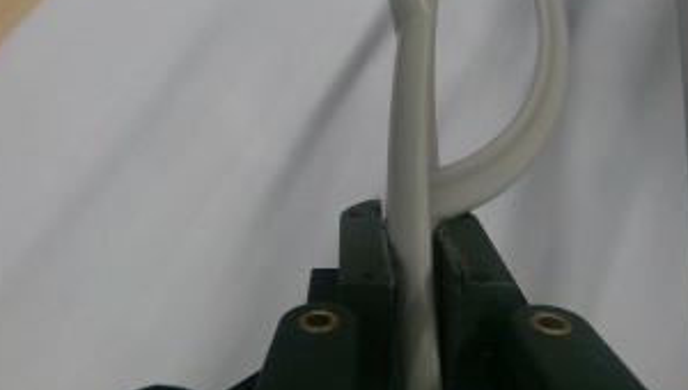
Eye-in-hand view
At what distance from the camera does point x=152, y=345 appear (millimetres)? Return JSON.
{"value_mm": 219}
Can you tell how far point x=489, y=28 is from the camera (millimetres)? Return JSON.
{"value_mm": 270}
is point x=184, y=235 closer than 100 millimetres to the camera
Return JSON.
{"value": false}
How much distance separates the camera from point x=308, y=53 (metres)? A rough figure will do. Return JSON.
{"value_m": 0.28}
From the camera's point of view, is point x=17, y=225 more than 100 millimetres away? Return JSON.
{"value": true}
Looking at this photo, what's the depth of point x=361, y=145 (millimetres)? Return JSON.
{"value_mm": 250}
